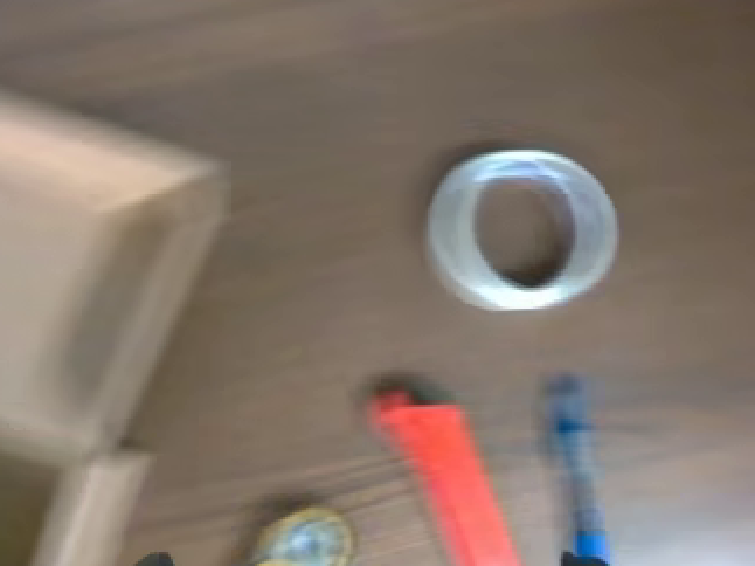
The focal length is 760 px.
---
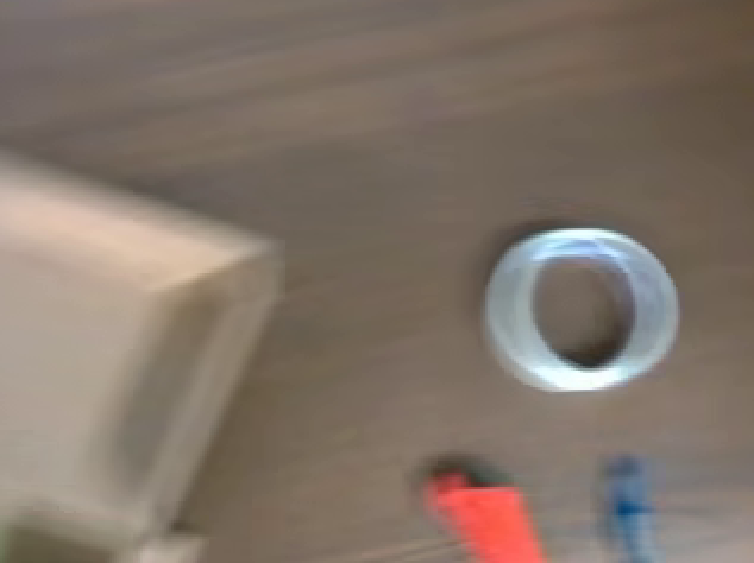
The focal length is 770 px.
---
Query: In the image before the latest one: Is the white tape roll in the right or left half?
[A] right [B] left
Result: [A]
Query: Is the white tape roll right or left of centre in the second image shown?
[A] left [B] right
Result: [B]
